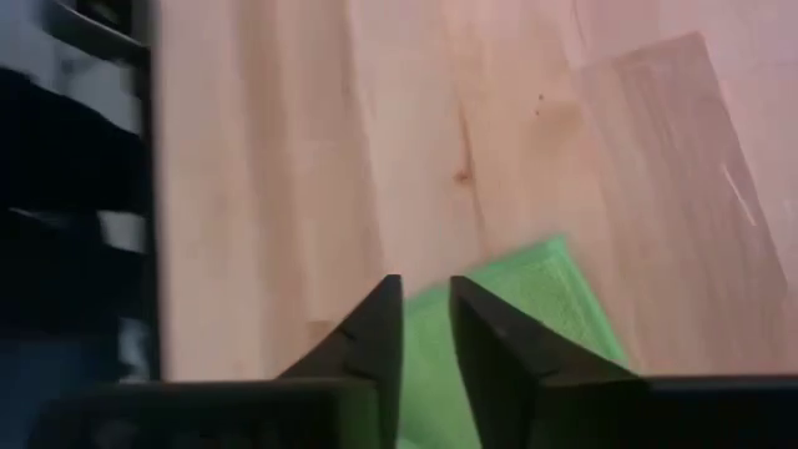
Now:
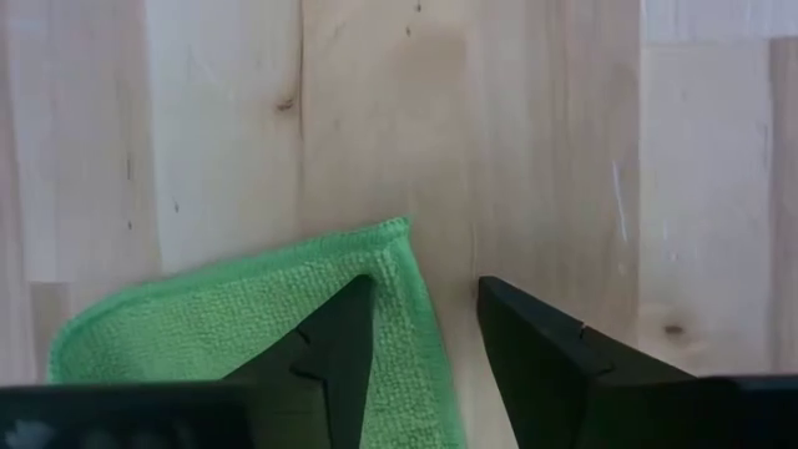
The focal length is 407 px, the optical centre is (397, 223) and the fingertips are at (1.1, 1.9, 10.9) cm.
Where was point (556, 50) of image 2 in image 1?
[649, 102]
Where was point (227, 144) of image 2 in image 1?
[427, 208]
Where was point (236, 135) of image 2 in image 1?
[432, 202]
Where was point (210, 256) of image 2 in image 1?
[426, 284]
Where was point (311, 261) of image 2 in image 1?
[499, 274]
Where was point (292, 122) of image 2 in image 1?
[469, 188]
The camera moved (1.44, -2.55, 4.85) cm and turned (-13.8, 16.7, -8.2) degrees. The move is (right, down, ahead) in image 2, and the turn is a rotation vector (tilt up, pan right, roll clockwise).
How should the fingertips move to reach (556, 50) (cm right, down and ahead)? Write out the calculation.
Same point in image 1: (649, 102)
Lens distortion: small, but the point shifts too little to triangulate reliably
Estimated depth ~ 9.9 cm
Right of the camera = (x - centre x) * depth / focal length = (556 - 397) * 9.9 / 407 = 3.9 cm
Down from the camera = (y - centre y) * depth / focal length = (50 - 223) * 9.9 / 407 = -4.2 cm
From the fingertips = (right, down, depth) - fingertips = (3.9, -4.2, 9.9) - (1.1, 1.9, 10.9) = (2.8, -6.1, -1.0) cm
Between the fingers? no
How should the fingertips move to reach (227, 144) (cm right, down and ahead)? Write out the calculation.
Same point in image 1: (427, 208)
Lens distortion: small
Without the rotation = (427, 208) rotated by (13.8, -16.7, 8.2) degrees = (315, 101)
Shift in x = 315 - 227 = 88 px
Pixels from centre = 315 - 397 = -82 px
Depth = (focal length * move right - pixels from centre * move ahead) / shift = (407 * 1.44 - (-82) * 4.85) / 88 = (586.08 - (-397.7)) / 88 = 983.78 / 88 = 11.2 cm
Right of the camera = (x - centre x) * depth / focal length = (227 - 397) * 11.2 / 407 = -4.7 cm
Down from the camera = (y - centre y) * depth / focal length = (144 - 223) * 11.2 / 407 = -2.2 cm
From the fingertips = (right, down, depth) - fingertips = (-4.7, -2.2, 11.2) - (1.1, 1.9, 10.9) = (-5.8, -4.1, 0.3) cm
Between the fingers? no
